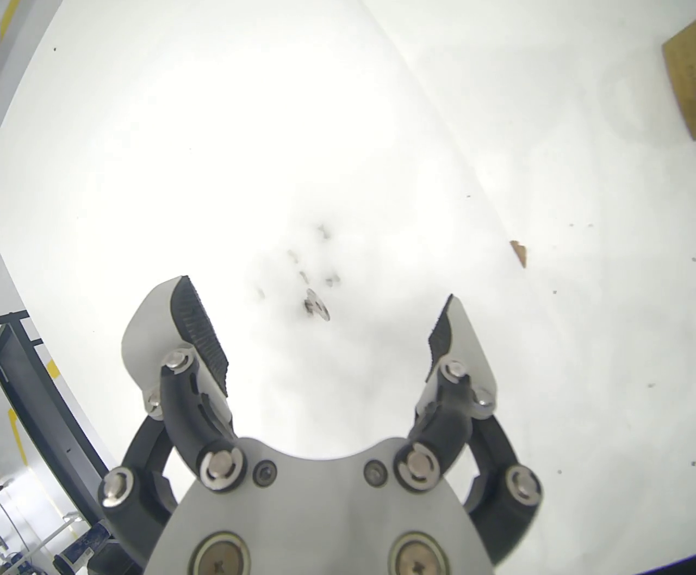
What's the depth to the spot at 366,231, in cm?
Its depth is about 14.4 centimetres.

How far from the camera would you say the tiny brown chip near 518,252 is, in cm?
Looks like 12.6 centimetres.

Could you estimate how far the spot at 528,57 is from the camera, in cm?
The camera is 10.8 centimetres from the spot at 528,57.

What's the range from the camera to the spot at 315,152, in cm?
That's 14.3 centimetres.

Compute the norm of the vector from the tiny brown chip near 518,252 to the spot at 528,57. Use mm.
Close to 90 millimetres.

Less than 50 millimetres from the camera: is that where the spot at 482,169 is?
Nope

